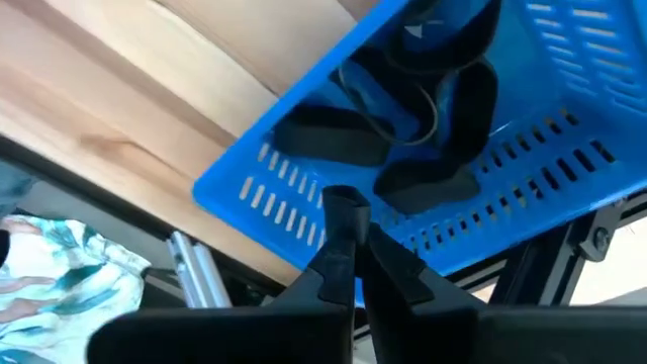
Input: How far are the surface at (616, 69) and the surface at (7, 94) from each other?
A. 47.7 cm
B. 27.2 cm
Output: B.
Input: Check if the surface at (427, 33) is closer to camera than the surface at (616, 69).
A. No
B. Yes
Output: A.
Input: Is the surface at (7, 94) nearer than 11 cm to the camera or not?
A. Yes
B. No
Output: B.
Input: which is nearer, the surface at (577, 252) or the surface at (90, 168)
A. the surface at (90, 168)
B. the surface at (577, 252)
Output: B.
Input: Tell me the distance from the viewpoint to the surface at (252, 197).
A. 66.3 cm
B. 15.1 cm
C. 138.6 cm
D. 31.7 cm
Output: B.
Input: Camera distance of the surface at (575, 84)?
A. 26.1 cm
B. 13.8 cm
C. 7.3 cm
Output: B.
